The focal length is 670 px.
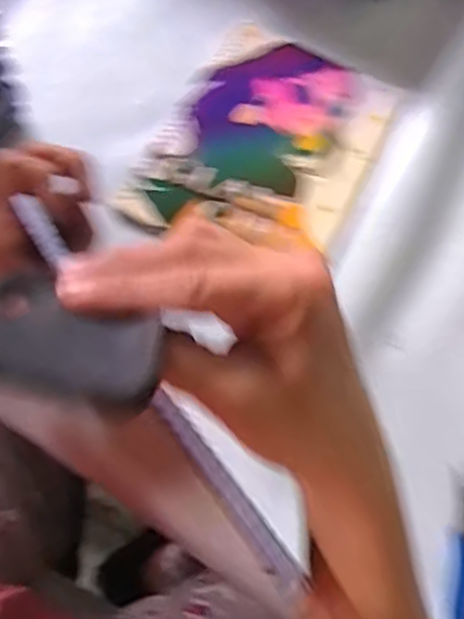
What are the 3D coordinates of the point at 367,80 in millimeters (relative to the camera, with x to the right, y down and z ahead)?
(105, -178, 511)

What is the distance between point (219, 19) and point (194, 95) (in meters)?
0.087

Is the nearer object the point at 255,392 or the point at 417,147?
the point at 255,392

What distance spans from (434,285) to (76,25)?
33.2 cm

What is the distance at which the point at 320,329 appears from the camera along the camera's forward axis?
228 millimetres

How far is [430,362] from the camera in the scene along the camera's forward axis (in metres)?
0.455

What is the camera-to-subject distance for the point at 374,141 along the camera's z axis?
493 mm

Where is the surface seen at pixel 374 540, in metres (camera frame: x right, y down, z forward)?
(0.051, 0.081, 0.262)

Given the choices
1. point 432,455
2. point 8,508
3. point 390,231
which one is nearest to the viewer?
point 432,455

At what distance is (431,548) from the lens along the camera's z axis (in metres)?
0.411

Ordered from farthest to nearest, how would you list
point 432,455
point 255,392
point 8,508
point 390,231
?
point 8,508
point 390,231
point 432,455
point 255,392

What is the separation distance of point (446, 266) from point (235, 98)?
0.193m

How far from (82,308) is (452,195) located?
352 millimetres

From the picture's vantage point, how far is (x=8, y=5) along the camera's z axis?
1.627ft

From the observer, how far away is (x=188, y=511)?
416mm

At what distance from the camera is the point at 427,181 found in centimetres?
49.0

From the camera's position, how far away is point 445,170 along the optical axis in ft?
1.619

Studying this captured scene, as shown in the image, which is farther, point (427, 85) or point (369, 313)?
point (427, 85)

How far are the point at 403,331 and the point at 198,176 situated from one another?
0.566ft

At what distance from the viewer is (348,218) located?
47.2 centimetres

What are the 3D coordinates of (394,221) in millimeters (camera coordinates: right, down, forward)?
(113, -63, 478)

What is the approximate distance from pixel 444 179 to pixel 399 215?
0.154 ft

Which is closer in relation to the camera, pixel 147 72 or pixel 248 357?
pixel 248 357
